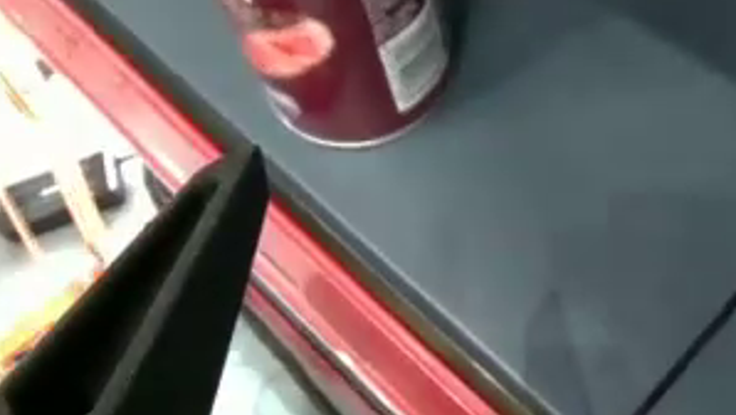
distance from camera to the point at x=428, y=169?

That's 27.9 cm.

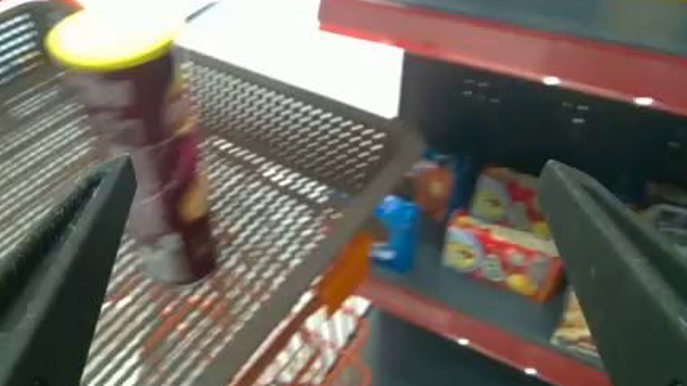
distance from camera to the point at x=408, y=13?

That's 51.8 cm.

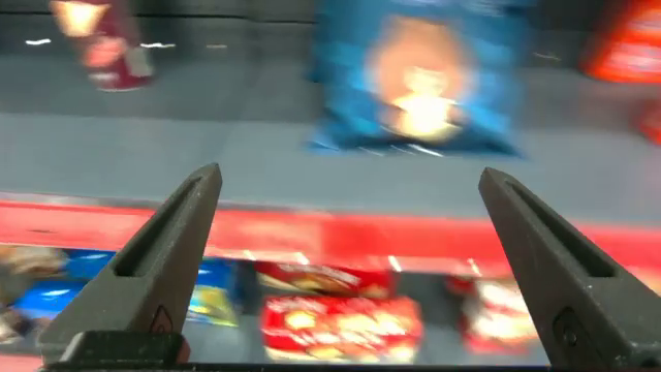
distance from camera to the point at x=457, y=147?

That's 33.5 cm.

